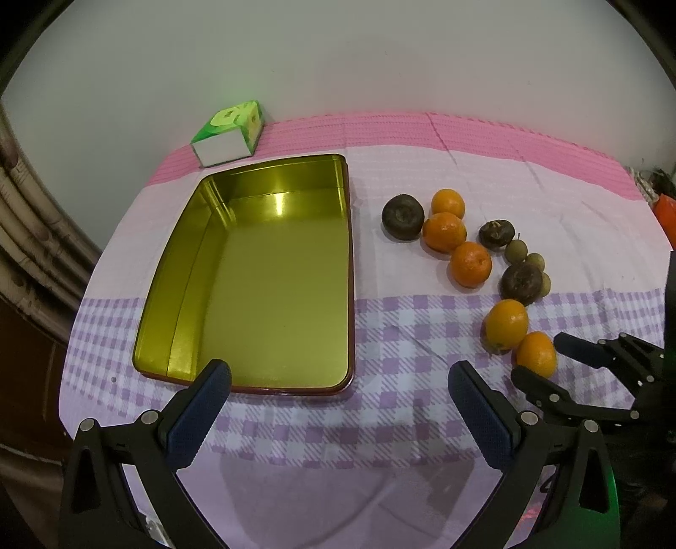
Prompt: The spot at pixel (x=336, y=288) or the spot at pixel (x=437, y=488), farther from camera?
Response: The spot at pixel (x=336, y=288)

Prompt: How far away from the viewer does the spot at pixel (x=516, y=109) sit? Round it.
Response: 13 inches

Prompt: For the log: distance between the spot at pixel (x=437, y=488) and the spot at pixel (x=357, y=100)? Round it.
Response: 22 inches

